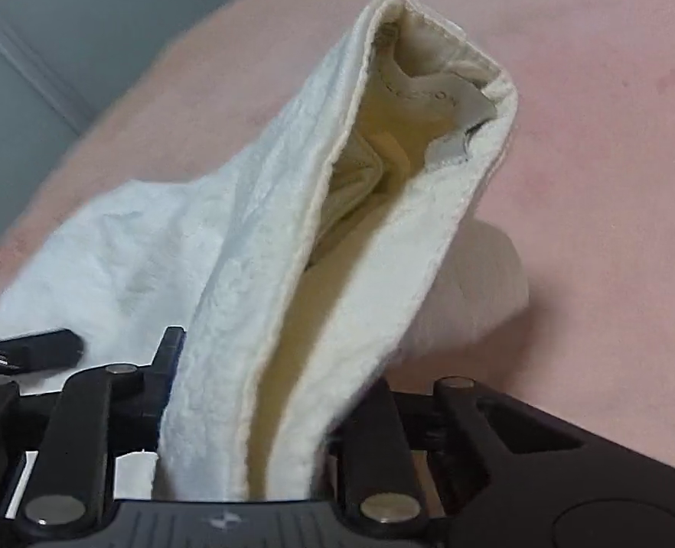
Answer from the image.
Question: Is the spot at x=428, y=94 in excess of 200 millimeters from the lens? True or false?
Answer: False

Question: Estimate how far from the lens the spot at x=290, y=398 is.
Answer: 8.8 centimeters

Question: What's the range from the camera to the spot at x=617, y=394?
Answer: 15.3 centimeters

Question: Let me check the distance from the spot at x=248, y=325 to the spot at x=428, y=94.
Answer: 5.3 centimeters

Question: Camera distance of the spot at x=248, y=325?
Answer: 8.7 centimeters

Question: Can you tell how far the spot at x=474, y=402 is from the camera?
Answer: 9.1 centimeters

